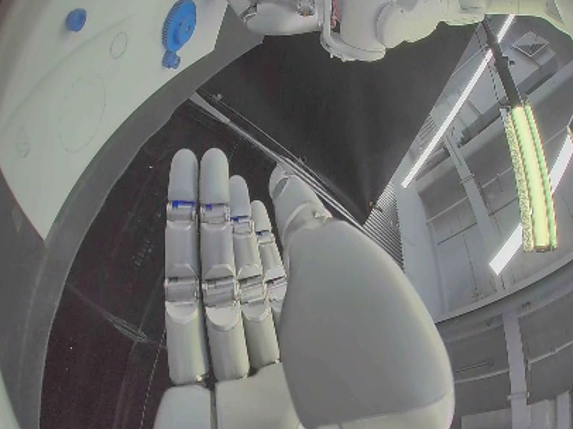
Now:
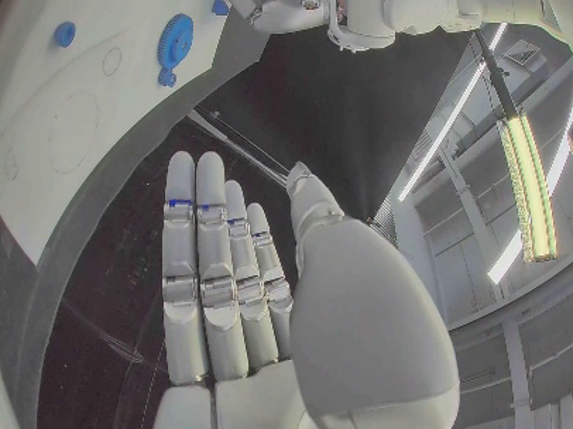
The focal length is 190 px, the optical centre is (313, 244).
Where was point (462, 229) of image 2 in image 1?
[465, 218]
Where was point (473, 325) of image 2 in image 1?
[473, 314]
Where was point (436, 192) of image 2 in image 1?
[440, 180]
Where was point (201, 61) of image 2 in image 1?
[203, 44]
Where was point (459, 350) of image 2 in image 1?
[458, 340]
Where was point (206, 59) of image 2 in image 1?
[209, 42]
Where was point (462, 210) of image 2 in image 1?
[465, 200]
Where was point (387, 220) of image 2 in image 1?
[389, 206]
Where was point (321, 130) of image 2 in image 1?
[324, 113]
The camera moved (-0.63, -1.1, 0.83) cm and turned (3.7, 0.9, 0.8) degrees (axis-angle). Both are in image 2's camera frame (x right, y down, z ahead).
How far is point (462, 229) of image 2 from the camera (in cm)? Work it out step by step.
In image 1: (465, 218)
Lens distortion: too large to triangulate
Depth by eye: about 215.2 cm
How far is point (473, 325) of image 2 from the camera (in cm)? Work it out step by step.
In image 1: (473, 314)
Lens distortion: too large to triangulate
Depth by eye: about 142.6 cm
